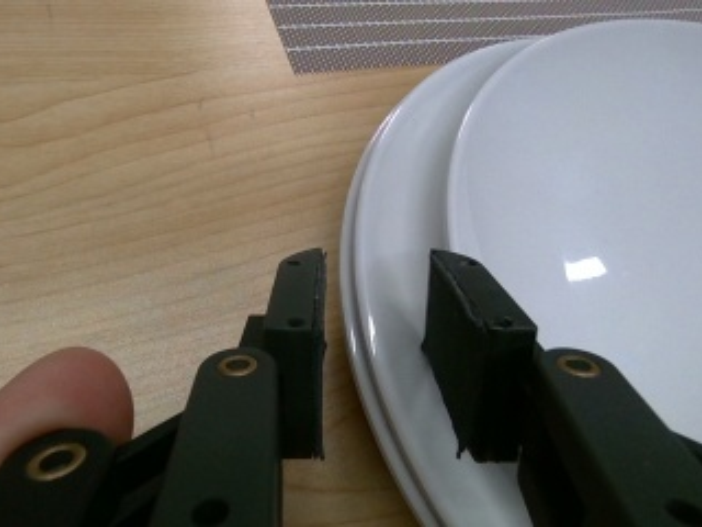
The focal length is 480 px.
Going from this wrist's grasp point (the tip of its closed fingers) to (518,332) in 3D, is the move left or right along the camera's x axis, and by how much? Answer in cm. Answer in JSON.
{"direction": "right", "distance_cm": 1.9}

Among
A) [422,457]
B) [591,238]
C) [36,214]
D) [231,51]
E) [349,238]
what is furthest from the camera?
[231,51]

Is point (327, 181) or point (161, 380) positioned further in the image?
point (327, 181)

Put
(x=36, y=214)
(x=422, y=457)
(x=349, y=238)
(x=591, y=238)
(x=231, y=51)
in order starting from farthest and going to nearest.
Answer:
(x=231, y=51), (x=591, y=238), (x=36, y=214), (x=349, y=238), (x=422, y=457)

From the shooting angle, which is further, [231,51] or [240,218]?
[231,51]

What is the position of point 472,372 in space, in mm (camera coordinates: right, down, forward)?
(19, 17, 75)

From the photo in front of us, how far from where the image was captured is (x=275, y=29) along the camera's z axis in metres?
0.180

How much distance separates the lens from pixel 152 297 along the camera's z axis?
12.2 cm

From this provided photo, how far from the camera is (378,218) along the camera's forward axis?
104 mm

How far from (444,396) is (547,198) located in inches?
3.43

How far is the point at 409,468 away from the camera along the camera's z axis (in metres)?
0.084

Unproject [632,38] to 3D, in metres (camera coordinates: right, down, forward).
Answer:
(0.098, -0.078, 0.167)

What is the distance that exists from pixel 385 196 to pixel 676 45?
13.8 cm

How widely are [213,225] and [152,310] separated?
0.030m

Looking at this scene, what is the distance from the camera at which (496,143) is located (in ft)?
0.436

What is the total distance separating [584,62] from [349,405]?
0.451 ft

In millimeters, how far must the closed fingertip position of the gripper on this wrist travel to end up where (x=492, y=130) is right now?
57

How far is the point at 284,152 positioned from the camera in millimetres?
153

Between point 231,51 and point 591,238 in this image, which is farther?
point 231,51

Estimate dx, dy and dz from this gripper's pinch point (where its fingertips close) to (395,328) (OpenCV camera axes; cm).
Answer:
(0.3, 0.5, -1.8)

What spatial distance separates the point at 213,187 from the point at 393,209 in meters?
0.063

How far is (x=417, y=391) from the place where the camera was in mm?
91

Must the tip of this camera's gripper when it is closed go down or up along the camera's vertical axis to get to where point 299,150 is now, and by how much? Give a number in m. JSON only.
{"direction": "up", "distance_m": 0.044}

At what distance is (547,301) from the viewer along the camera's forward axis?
128 mm

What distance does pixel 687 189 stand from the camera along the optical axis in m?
0.164

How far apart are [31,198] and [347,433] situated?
106mm

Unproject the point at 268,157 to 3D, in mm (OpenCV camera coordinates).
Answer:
(-26, -34, 151)
